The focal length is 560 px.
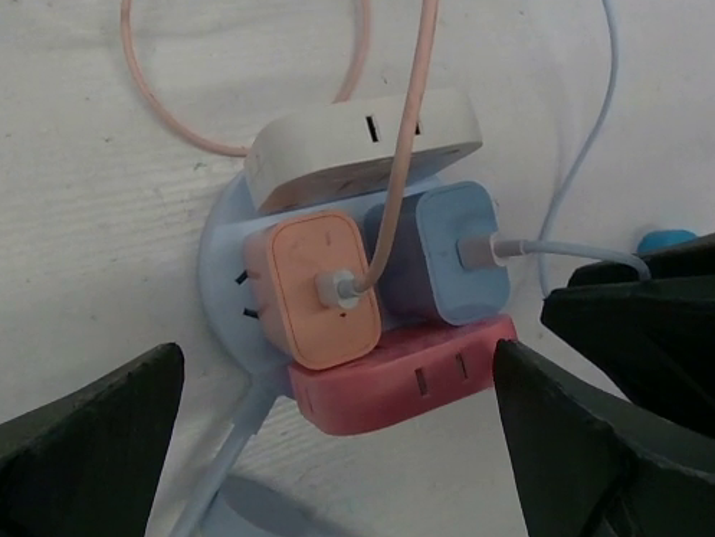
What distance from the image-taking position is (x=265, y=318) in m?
0.163

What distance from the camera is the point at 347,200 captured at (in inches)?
7.25

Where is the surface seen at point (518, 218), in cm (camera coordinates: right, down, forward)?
(7.5, -2.3, 25.9)

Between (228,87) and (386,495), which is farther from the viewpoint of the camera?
(386,495)

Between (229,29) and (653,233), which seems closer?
(229,29)

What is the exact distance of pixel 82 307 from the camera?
196mm

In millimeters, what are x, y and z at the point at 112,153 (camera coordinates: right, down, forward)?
(-87, -41, 199)

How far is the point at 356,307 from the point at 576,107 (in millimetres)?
180

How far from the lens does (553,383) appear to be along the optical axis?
4.27 inches

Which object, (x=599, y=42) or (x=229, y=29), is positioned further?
(x=599, y=42)

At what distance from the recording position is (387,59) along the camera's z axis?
0.235 m

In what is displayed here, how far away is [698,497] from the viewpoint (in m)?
0.060

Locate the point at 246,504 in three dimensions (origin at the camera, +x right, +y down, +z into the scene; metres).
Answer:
(-0.038, 0.082, 0.195)

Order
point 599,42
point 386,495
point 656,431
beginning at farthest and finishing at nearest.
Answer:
point 599,42 > point 386,495 > point 656,431

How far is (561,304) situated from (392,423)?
0.070 meters

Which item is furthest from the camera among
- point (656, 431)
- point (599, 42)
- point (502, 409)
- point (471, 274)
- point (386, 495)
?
point (599, 42)

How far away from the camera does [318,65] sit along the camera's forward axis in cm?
22.5

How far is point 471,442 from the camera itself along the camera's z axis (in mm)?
250

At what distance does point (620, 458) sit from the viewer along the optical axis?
7.8cm

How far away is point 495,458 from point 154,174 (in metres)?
0.189

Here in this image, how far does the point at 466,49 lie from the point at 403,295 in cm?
13.3

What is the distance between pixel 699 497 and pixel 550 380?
2.00 inches

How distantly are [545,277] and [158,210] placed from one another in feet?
0.570
